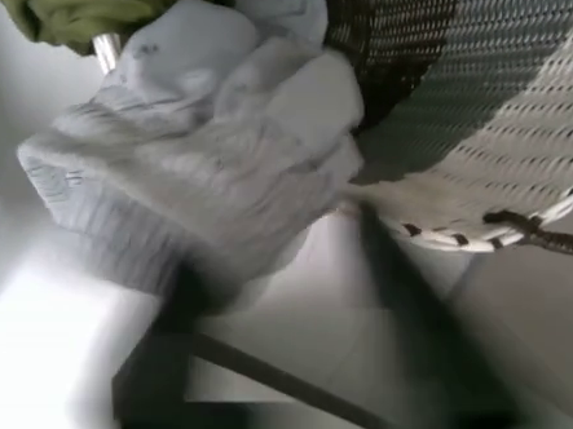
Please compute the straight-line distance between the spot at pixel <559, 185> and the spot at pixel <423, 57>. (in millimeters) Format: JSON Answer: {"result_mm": 340}
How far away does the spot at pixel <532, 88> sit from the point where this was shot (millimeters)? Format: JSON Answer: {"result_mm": 421}
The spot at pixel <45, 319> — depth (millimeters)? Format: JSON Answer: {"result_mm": 615}
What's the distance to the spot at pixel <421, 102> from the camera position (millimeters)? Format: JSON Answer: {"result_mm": 522}
